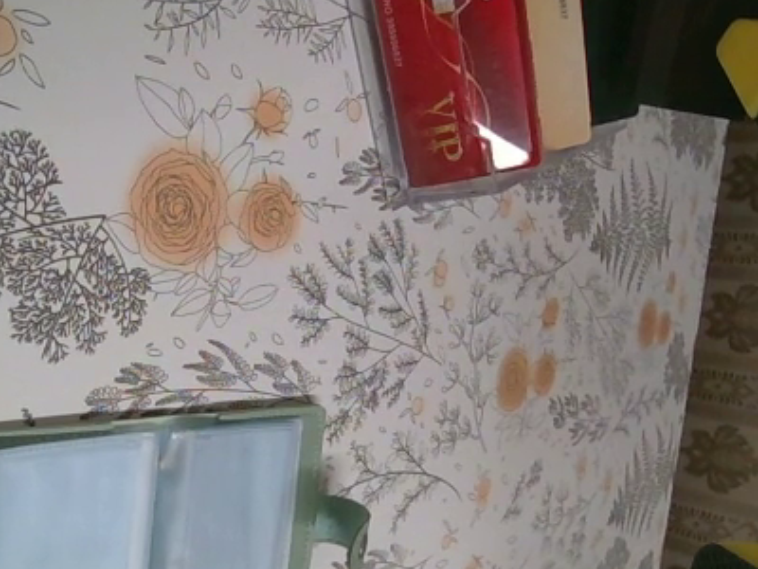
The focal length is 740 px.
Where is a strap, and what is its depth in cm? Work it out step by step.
Pixel: (342, 518)
Endpoints: (312, 530), (366, 541)
Apparent span = sqrt((366 - 312)^2 + (541 - 530)^2) = 55 px
True span ≈ 2.4 cm
Distance = focal length * true span / apparent span = 740 * 2.4 / 55 = 32.3 cm
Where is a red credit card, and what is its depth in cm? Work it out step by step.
Pixel: (451, 16)
Endpoints: (389, 77), (530, 57)
Apparent span = sqrt((530 - 389)^2 + (77 - 57)^2) = 142 px
True span ≈ 5.9 cm
Distance = focal length * true span / apparent span = 740 * 5.9 / 142 = 30.7 cm
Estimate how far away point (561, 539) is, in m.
0.518
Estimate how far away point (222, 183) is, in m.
0.265
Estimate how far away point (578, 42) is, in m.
0.322
